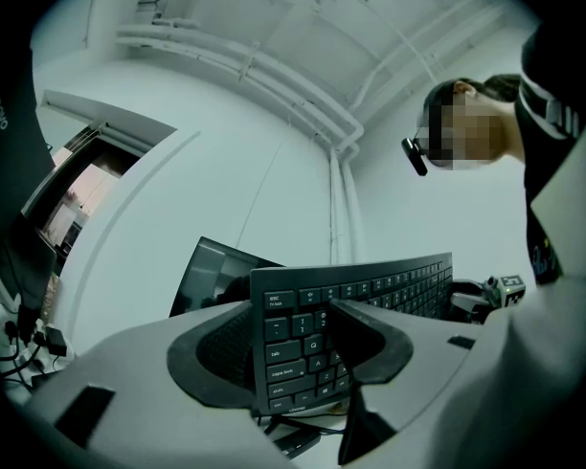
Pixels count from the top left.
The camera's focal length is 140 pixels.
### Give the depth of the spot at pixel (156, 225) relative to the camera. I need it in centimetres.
40.4 centimetres.

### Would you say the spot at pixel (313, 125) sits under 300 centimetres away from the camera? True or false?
True.

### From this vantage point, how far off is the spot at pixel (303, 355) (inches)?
3.3 inches.

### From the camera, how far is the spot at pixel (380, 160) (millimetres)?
1402 millimetres.

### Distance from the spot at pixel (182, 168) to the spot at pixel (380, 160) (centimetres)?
182.7 centimetres.

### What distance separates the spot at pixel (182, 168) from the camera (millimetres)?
534 millimetres.

